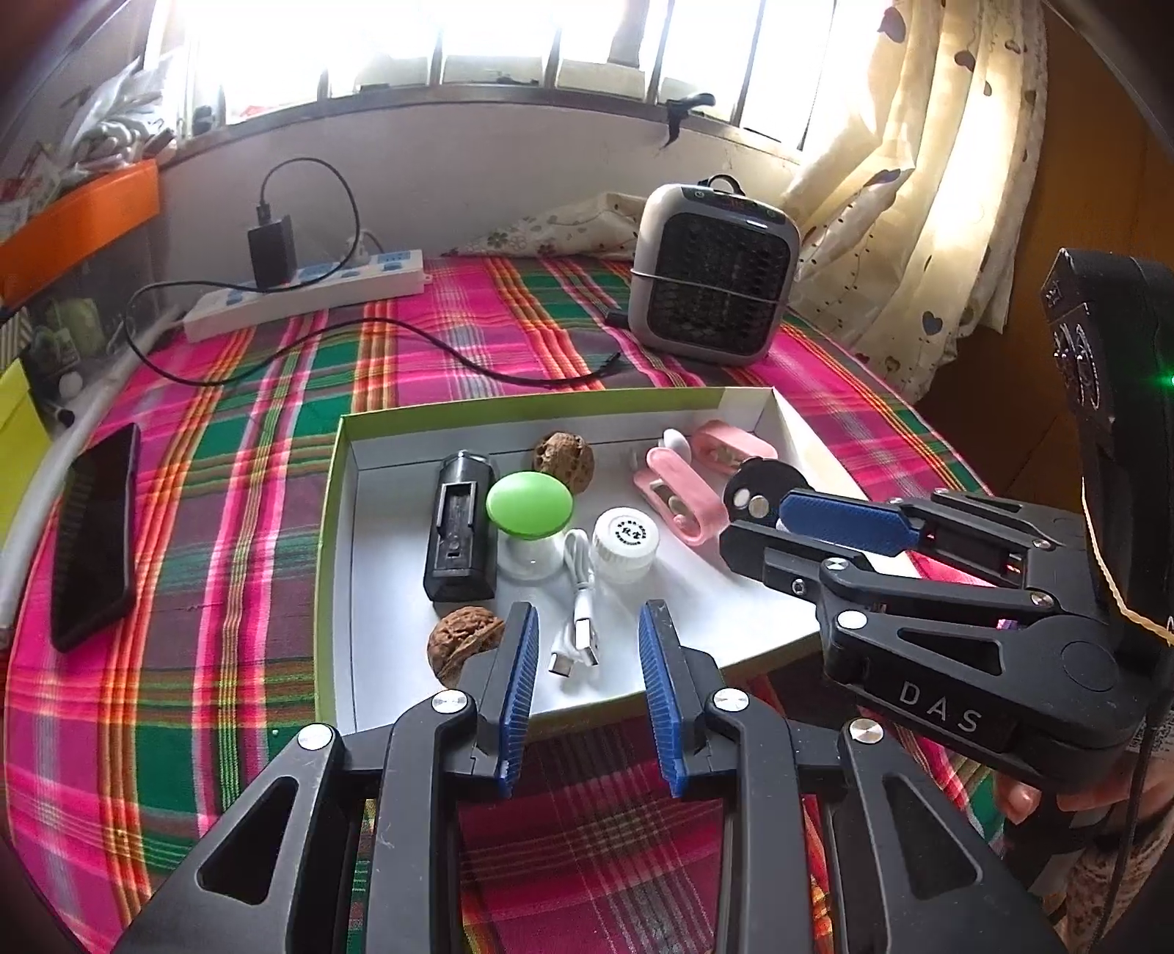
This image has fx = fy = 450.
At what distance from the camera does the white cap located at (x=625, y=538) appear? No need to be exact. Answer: Roughly 18 cm from the viewpoint.
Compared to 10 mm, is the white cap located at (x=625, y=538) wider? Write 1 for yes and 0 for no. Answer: 1
